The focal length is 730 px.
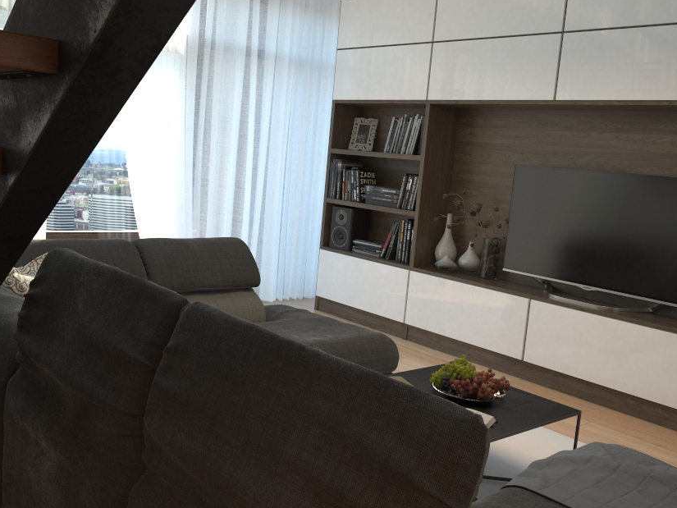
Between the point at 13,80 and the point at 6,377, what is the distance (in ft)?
2.61

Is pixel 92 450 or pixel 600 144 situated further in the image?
pixel 600 144

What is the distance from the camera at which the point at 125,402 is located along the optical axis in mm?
1273

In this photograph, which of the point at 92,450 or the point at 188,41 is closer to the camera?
the point at 92,450

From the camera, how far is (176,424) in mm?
1141

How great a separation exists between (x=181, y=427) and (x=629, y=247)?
357cm

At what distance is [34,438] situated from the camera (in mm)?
1549

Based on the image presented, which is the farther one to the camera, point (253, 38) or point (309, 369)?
point (253, 38)

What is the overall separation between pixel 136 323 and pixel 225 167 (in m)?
4.32

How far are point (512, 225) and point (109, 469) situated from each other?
3.80 m

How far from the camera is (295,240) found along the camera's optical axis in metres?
6.10

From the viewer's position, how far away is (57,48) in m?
1.10

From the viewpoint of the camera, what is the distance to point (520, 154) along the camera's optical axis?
4823 millimetres

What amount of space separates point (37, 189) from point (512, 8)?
3793 mm

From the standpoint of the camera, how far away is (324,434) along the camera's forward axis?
92cm

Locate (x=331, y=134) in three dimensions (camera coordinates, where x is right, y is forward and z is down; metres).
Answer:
(-0.06, 5.77, -0.95)

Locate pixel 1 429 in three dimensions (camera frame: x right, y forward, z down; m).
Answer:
(-0.81, 1.75, 0.42)

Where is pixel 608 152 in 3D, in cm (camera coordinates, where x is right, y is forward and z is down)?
(162, 436, -61)

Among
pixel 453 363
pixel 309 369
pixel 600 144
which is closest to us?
pixel 309 369

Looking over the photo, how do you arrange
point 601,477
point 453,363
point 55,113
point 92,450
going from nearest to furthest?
point 55,113 < point 92,450 < point 601,477 < point 453,363

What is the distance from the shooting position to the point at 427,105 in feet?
16.4

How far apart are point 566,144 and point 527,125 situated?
0.33 m

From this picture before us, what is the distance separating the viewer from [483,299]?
467 cm
